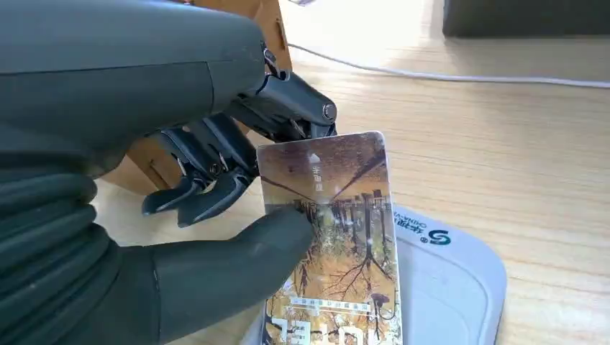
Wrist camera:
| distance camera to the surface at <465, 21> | 15.6 inches |
